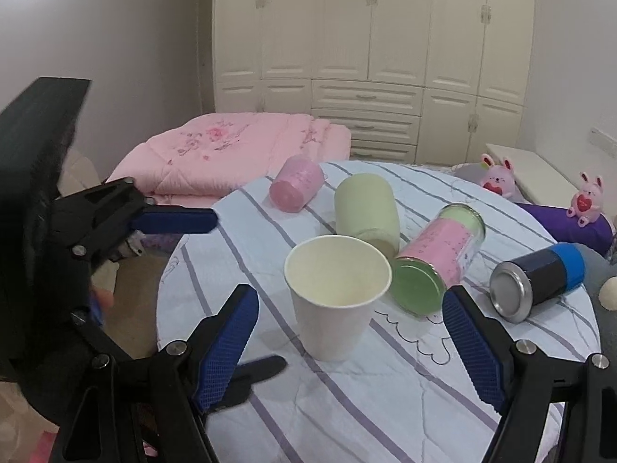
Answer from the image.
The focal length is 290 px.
(1) Because of the pink-and-green jar, which side of the frame is the risky lane, left or right?
Solution: right
(2) Which fits the blank to make this true, farther from or closer to: 'the pink-and-green jar is ___ the camera than the small pink cup @ (295, 183)'?
Solution: closer to
(3) If the picture were rotated 90 degrees clockwise, would the small pink cup @ (295, 183) appear above or below the pink-and-green jar?
Solution: above
